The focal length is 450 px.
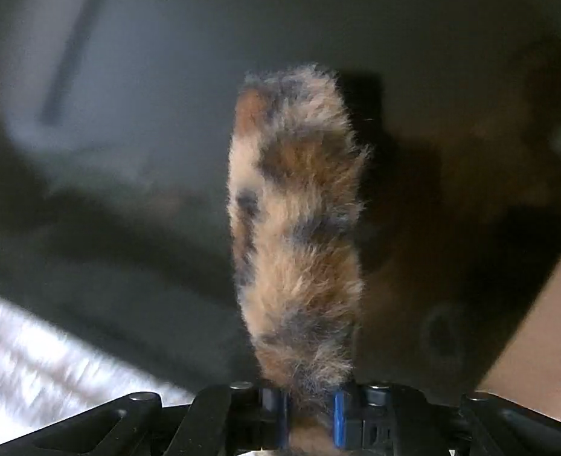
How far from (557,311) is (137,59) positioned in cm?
45.7

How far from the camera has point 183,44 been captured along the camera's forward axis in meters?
0.259

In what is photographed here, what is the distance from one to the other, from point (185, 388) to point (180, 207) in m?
0.149

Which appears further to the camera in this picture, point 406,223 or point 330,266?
point 406,223

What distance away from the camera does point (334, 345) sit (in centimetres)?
11.1

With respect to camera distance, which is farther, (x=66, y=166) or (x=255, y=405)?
(x=66, y=166)

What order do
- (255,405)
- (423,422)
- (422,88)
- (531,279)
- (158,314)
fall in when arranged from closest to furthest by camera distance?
(423,422), (255,405), (422,88), (531,279), (158,314)

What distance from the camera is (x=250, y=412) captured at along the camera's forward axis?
98 mm

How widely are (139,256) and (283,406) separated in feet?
0.750

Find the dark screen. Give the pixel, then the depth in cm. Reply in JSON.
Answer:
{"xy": [124, 99], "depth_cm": 27.3}

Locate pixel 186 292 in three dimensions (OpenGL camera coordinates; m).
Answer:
(-0.066, -0.044, -0.312)

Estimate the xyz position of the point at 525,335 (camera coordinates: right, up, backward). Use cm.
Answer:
(26.5, -11.4, -43.2)

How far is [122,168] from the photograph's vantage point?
289 mm

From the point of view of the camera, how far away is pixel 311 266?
0.108 metres

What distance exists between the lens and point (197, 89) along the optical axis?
0.875 feet

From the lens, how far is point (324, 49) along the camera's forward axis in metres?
0.249

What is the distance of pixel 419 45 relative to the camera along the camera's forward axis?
24.2 centimetres

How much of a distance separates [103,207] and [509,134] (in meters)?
0.270
